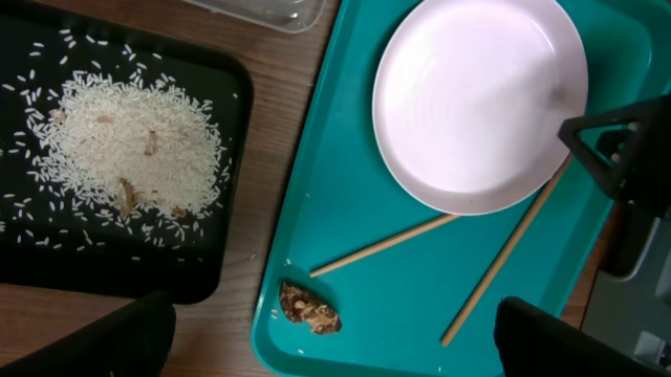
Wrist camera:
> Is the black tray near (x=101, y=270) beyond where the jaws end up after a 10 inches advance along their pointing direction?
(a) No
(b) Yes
(a)
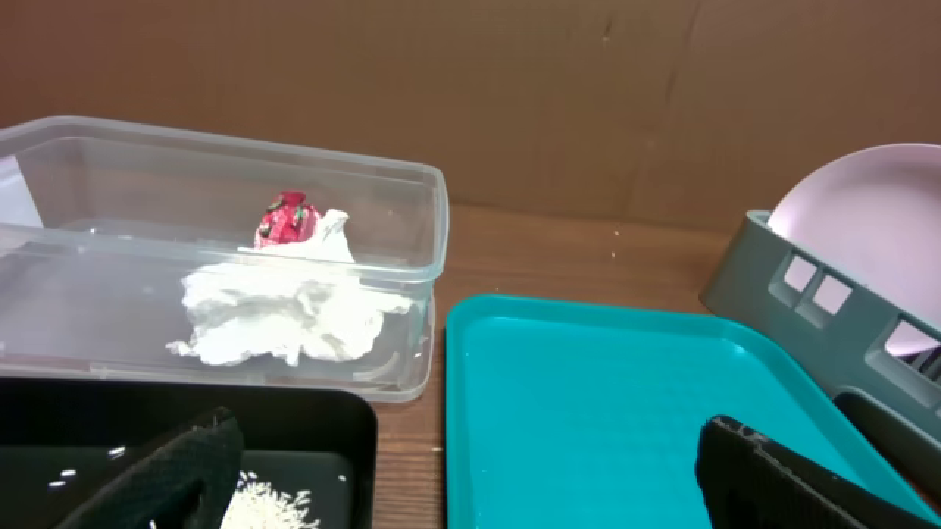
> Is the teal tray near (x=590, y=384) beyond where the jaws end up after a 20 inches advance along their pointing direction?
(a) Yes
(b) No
(b)
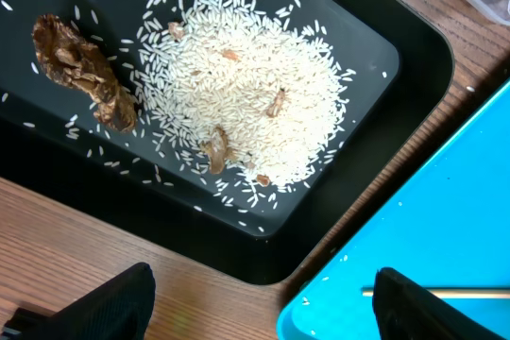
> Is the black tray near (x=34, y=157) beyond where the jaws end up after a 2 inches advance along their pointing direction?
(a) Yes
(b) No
(a)
